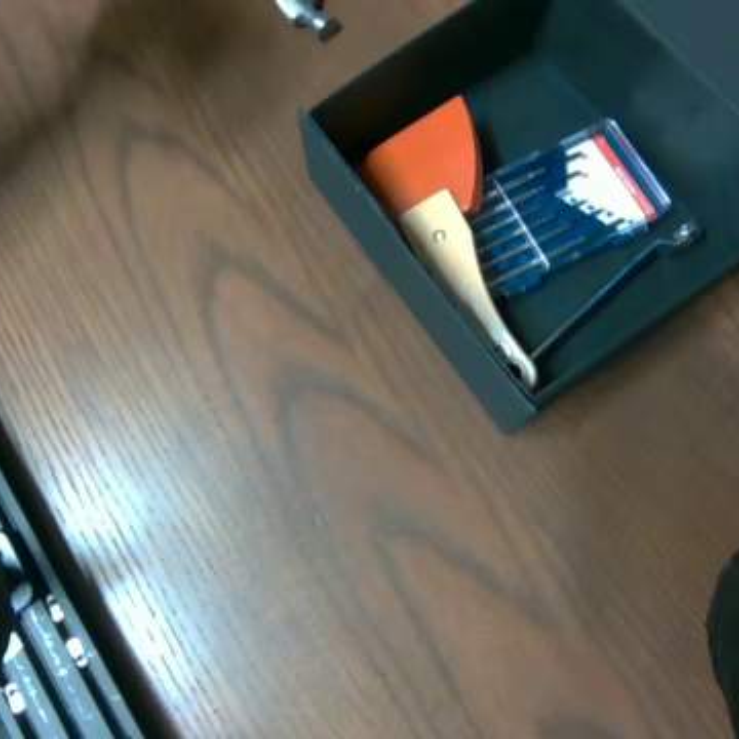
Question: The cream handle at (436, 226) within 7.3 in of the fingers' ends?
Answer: no

